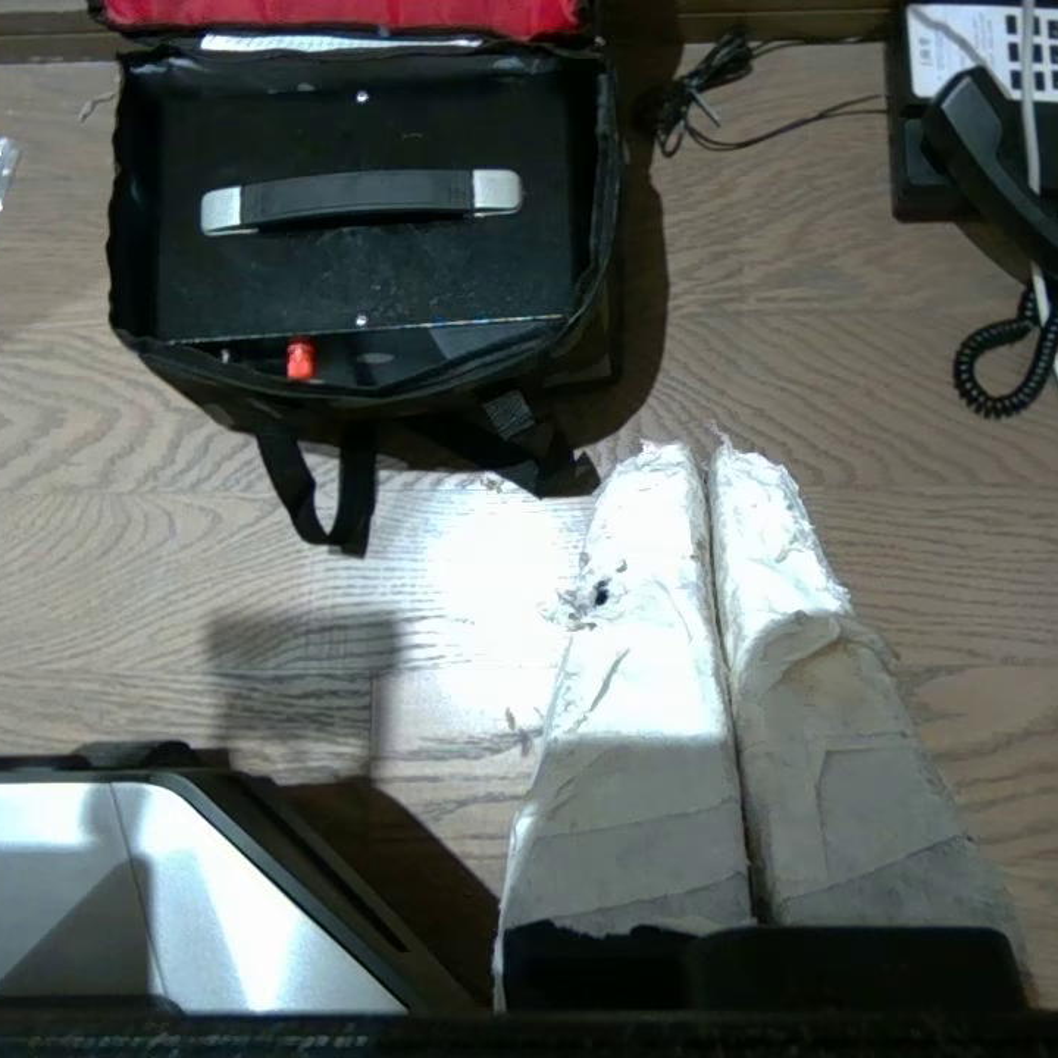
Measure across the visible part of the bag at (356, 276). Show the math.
Real size ≈ 30.7 cm
Edge pixels: (110, 276), (612, 276)
Apparent size = 612 - 110 = 502 px
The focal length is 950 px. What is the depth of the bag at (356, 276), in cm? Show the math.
Distance = focal length × real size / apparent size = 950 × 30.7 / 502 = 58.1 cm
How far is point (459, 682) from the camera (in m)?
0.689
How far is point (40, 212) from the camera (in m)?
0.758
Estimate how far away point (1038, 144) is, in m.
0.686
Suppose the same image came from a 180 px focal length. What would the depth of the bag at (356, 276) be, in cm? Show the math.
Distance = focal length × real size / apparent size = 180 × 30.7 / 502 = 11.0 cm
